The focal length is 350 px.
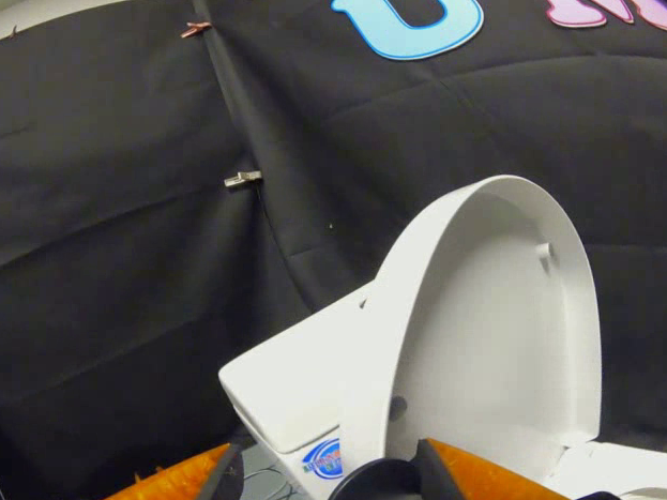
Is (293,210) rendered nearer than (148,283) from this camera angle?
No

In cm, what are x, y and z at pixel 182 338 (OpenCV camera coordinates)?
(-40.2, 25.7, 84.0)

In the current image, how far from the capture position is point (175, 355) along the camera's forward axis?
0.821 meters

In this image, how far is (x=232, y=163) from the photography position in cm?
100.9

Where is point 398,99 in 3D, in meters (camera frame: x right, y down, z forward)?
(0.145, -0.400, 0.724)

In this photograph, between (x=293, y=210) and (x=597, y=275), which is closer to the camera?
(x=597, y=275)

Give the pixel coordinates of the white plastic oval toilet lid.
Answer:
[491, 328]

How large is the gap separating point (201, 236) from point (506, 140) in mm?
783

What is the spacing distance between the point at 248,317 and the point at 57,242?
1.941 feet

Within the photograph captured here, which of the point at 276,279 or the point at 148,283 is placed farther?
the point at 276,279

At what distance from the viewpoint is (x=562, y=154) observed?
51.2cm

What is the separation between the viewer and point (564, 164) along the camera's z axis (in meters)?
0.515

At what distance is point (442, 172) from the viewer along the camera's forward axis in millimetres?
718

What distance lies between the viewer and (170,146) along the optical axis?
89.2 centimetres

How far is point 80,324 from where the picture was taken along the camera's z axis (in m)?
0.673

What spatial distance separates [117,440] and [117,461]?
8.3cm

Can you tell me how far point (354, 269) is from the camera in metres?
1.031

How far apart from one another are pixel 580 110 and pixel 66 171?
44.39 inches
